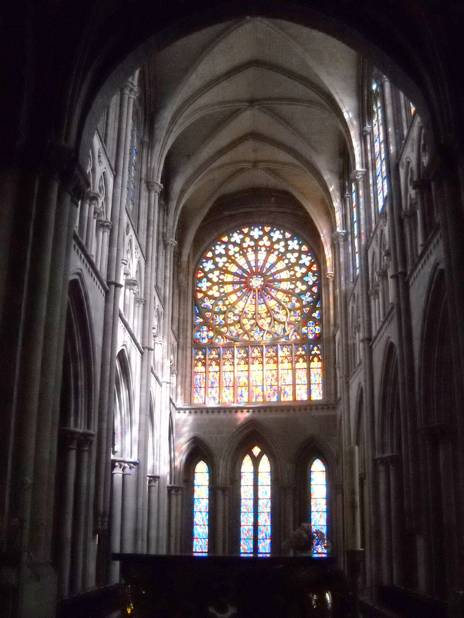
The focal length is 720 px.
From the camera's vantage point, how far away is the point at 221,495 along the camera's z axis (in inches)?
926

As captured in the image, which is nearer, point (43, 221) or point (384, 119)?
point (43, 221)

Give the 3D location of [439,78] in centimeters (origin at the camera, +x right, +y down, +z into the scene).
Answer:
(294, -327, 1019)

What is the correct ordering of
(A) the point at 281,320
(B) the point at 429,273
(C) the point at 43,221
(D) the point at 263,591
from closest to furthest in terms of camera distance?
(D) the point at 263,591 → (C) the point at 43,221 → (B) the point at 429,273 → (A) the point at 281,320

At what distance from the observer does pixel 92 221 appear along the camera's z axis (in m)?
13.0

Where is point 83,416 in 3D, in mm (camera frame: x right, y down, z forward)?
(-2562, 1868, 12414)

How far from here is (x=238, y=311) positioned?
1031 inches

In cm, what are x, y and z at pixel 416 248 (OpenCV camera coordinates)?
(331, -109, 1288)

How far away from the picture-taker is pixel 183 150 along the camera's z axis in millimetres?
22516

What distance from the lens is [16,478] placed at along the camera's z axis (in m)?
7.93

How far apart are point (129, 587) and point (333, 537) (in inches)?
705

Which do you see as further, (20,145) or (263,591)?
(20,145)

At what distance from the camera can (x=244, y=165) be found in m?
24.3

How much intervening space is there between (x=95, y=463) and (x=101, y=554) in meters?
2.35

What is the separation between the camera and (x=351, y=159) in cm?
1870

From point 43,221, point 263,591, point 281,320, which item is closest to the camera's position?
point 263,591

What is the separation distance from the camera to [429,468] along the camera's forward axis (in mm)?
11352

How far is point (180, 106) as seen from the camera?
1919cm

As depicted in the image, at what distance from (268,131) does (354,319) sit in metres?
6.77

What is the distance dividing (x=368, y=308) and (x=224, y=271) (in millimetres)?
10461

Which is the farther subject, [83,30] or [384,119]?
[384,119]

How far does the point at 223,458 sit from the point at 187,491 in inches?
66.8

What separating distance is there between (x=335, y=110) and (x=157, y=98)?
4753mm
